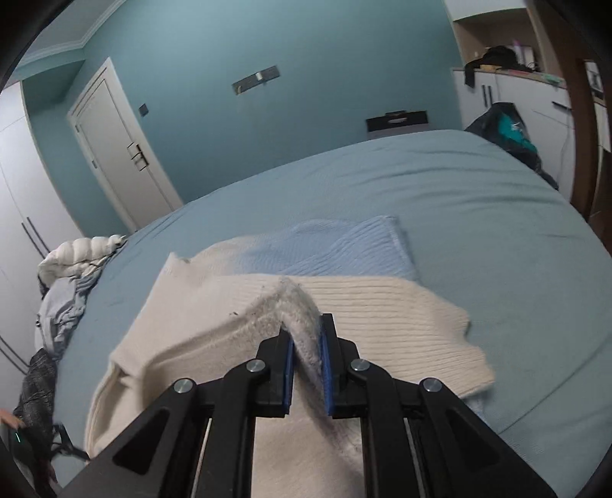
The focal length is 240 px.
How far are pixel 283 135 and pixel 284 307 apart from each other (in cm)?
162.6

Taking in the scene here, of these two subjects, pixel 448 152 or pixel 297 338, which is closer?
pixel 297 338

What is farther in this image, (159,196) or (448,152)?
(159,196)

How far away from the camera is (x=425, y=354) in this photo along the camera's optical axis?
0.192m

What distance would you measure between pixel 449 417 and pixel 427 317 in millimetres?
185

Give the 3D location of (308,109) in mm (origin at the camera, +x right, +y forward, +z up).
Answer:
(20, 1352, 981)

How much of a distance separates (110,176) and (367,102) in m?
2.520

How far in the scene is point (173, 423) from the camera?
5.0 cm

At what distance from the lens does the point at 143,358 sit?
307mm

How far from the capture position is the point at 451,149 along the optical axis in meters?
0.515

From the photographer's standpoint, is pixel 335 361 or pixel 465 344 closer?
pixel 335 361

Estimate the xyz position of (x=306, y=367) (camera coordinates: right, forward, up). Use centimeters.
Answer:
(0.0, 10.1, -5.1)

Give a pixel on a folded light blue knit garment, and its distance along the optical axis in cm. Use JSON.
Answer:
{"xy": [344, 249], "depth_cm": 34.6}

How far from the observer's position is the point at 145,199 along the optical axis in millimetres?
1918

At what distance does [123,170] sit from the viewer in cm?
171.8

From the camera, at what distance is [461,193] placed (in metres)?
0.373

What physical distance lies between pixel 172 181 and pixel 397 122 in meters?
1.857

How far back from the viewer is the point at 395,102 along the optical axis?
1.230 metres

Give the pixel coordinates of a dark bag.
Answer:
[509,130]
